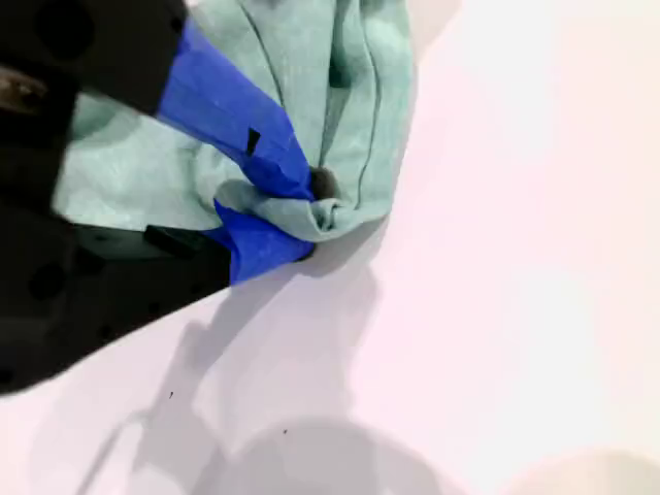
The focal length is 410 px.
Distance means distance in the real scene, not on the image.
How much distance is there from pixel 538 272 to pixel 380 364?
61mm

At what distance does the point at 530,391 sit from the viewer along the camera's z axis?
0.124m

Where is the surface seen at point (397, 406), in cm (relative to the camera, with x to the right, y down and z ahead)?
(2.2, 5.3, 13.8)

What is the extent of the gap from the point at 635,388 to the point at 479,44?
4.99 inches

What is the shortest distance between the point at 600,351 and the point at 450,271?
0.163 feet

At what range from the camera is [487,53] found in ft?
0.493

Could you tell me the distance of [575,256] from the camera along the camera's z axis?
0.127m

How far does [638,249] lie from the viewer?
0.120 m

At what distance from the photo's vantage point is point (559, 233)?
0.130 metres

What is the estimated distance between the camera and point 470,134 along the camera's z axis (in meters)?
0.147

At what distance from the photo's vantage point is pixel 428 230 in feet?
0.481

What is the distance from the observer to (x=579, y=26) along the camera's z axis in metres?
0.139

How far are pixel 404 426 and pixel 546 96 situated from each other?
123 millimetres

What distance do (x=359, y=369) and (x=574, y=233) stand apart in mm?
85

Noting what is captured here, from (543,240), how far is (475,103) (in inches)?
2.22

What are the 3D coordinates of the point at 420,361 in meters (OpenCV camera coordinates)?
(0.030, 0.037, 0.138)

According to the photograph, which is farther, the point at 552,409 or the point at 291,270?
the point at 291,270

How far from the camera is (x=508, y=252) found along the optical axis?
134mm

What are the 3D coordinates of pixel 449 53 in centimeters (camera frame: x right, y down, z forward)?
(4.5, -7.7, 15.6)
